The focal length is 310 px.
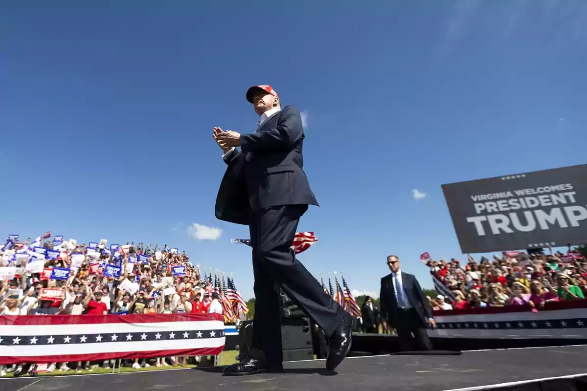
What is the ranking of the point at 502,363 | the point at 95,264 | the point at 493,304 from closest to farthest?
the point at 502,363 → the point at 493,304 → the point at 95,264

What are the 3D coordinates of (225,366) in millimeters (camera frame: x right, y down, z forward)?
(-492, 1232, 2234)

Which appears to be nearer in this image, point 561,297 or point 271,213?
point 271,213

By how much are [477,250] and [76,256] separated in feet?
72.5

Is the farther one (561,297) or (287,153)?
(561,297)

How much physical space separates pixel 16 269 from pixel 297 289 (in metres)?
15.2

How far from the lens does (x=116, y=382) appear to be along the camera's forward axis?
1.74 metres

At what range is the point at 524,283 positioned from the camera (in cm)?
981

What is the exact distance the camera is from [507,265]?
14211 mm

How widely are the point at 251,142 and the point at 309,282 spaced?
971mm

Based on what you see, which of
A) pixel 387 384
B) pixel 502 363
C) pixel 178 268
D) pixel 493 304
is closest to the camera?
pixel 387 384

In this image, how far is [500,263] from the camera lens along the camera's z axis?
14.1 meters

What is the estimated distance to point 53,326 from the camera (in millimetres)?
5730

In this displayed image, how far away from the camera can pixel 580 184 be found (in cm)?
1830

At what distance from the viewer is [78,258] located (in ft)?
50.6

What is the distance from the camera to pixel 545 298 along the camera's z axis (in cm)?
723

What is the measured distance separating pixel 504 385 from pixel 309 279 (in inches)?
41.8

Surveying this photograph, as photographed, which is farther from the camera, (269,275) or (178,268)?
(178,268)

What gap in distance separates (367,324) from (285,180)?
1113 centimetres

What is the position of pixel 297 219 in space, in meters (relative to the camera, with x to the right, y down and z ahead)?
(0.03, 0.16, 2.11)

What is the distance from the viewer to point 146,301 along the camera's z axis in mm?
7883

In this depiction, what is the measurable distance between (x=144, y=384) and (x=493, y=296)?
33.4 ft

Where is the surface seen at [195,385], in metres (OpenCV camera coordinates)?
(-0.49, 0.95, 1.55)
